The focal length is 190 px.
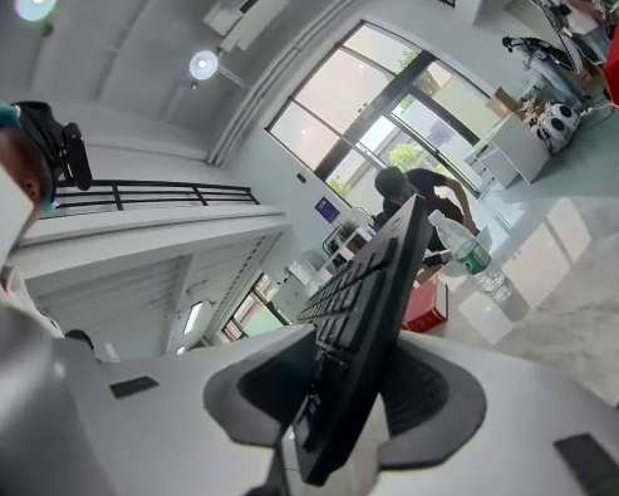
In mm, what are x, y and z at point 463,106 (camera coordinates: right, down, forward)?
(2673, -2565, 2142)

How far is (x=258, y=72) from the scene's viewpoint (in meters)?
2.617

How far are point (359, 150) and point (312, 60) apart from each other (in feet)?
7.407

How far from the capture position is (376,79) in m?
2.763

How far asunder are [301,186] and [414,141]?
2.290 m

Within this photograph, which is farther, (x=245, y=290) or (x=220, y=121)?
(x=245, y=290)

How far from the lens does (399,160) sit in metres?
3.014

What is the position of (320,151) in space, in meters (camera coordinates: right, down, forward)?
(0.183, -1.947, 3.535)

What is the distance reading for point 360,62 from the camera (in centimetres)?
279.2

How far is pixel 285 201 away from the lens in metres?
3.581

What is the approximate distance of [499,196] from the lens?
178.2 cm

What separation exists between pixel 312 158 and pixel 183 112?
2484mm

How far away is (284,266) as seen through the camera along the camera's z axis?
3.850m

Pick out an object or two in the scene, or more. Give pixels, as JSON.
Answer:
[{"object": "keyboard", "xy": [367, 309]}]

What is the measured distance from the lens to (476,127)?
2.134 m

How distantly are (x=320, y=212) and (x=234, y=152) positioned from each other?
2.354 metres

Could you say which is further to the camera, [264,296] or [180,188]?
[264,296]

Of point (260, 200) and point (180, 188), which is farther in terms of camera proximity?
point (260, 200)
